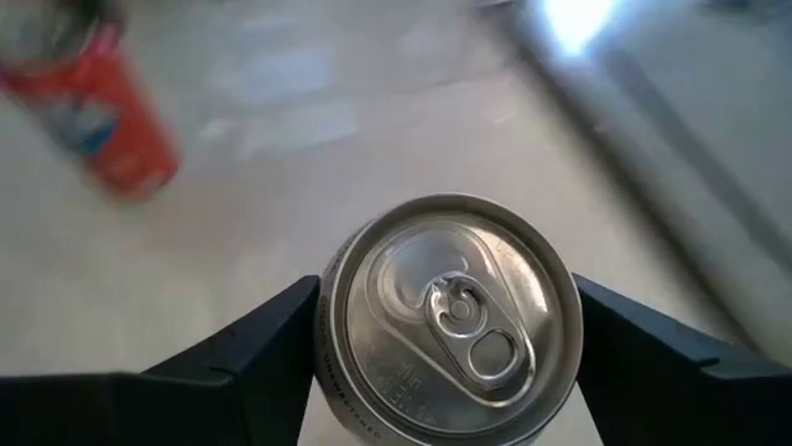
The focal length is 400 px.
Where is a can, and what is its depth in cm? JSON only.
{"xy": [449, 333], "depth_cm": 8.2}
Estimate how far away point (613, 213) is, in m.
0.356
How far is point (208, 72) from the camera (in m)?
0.377
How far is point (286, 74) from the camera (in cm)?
38.8
